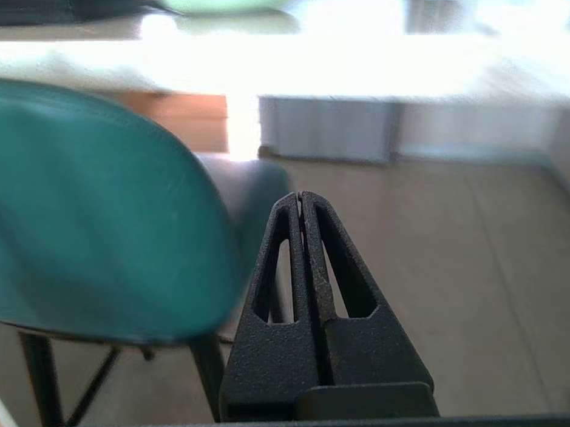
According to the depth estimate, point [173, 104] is 3.1 m from the camera.
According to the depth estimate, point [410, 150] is 2.2 m from the camera.
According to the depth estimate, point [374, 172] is 2.0 m from the camera.
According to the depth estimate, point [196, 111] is 2.9 m from the camera.
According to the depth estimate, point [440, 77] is 0.3 m from the camera.
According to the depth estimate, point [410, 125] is 2.1 m from the camera.
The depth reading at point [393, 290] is 1.3 m.
